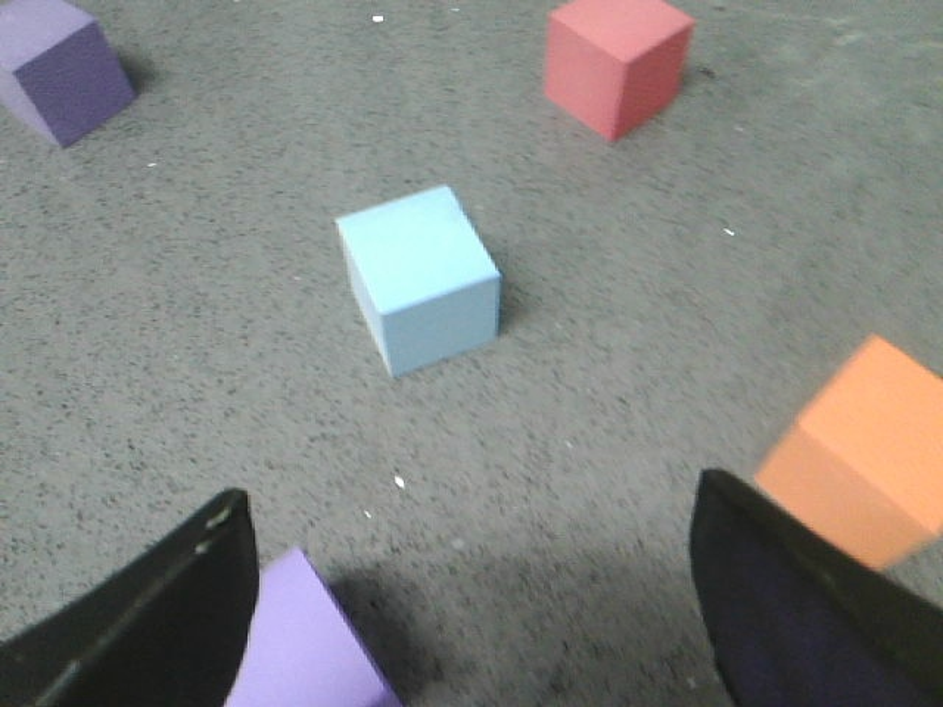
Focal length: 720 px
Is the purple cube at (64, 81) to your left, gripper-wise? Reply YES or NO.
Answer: YES
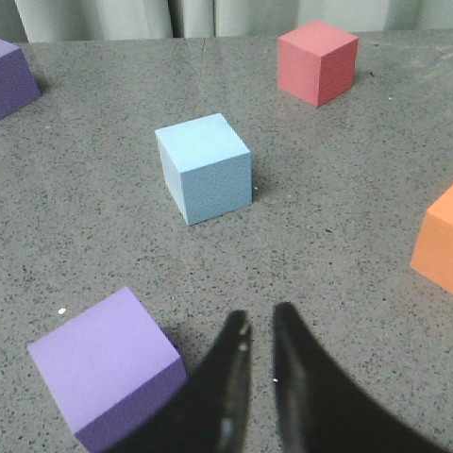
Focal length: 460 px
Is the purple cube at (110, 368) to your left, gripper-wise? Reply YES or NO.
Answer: YES
